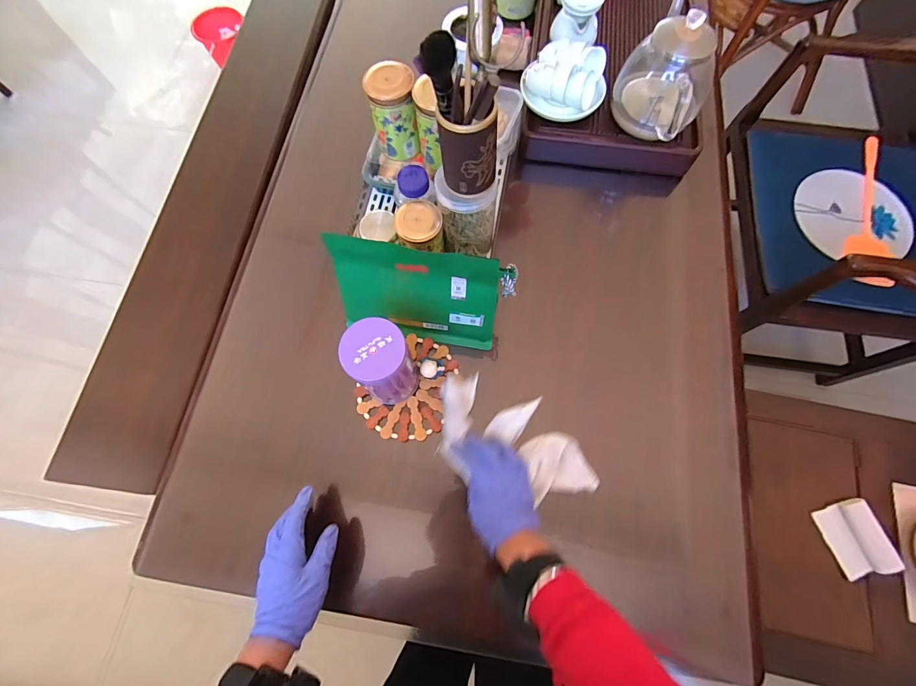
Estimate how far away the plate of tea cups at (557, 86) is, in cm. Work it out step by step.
Endpoints: (519, 83), (606, 83)
Physical size ≈ 15.0 cm
Size in the image = 606 - 519 = 87 px
Focal length ≈ 400 px
Depth = focal length * physical size / size in the image = 400 * 15.0 / 87 = 69.0 cm
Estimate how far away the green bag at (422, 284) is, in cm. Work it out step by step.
Endpoints: (323, 243), (502, 272)
Physical size ≈ 25.7 cm
Size in the image = sqrt((502 - 323)^2 + (272 - 243)^2) = 181 px
Depth = focal length * physical size / size in the image = 400 * 25.7 / 181 = 56.8 cm
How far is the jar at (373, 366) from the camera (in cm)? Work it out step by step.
Endpoints: (381, 317), (381, 403)
Physical size ≈ 11.6 cm
Size in the image = 403 - 317 = 86 px
Depth = focal length * physical size / size in the image = 400 * 11.6 / 86 = 54.0 cm
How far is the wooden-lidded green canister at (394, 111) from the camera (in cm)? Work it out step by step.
Endpoints: (387, 60), (394, 161)
Physical size ≈ 14.9 cm
Size in the image = sqrt((394 - 387)^2 + (161 - 60)^2) = 101 px
Depth = focal length * physical size / size in the image = 400 * 14.9 / 101 = 59.0 cm
